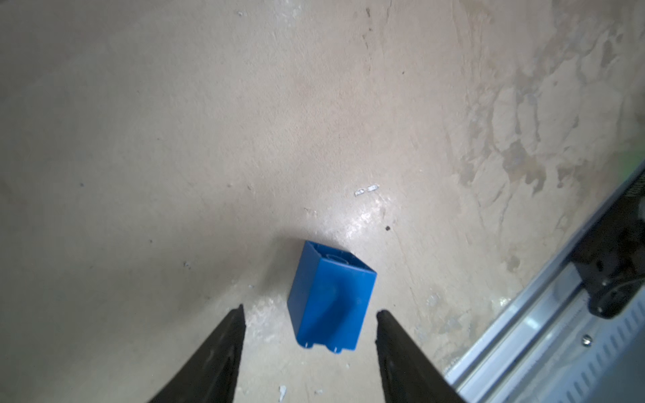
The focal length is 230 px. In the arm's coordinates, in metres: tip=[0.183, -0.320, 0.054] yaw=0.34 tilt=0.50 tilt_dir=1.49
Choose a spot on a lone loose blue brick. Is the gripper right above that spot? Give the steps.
Lone loose blue brick: pixel (332, 296)
Spot straight below the gripper: (303, 309)
Gap right in the image ≈ 0.014 m
Gap up in the image ≈ 0.004 m
Image right, in the arm's axes = (cos(yaw), sin(yaw)) = (cos(0.34), sin(0.34)) = (0.943, 0.333)
Image up, in the arm's axes = (-sin(yaw), cos(yaw)) = (-0.333, 0.943)
Move = gap right × image right + gap up × image up = 0.014 × (0.943, 0.333) + 0.004 × (-0.333, 0.943) = (0.012, 0.008) m
New position = tip + move = (0.183, -0.320) + (0.012, 0.008) = (0.195, -0.312) m
Length of the move = √(0.012² + 0.008²) = 0.014 m
Lined up (within 0.02 m)? 0.014 < 0.02, so yes
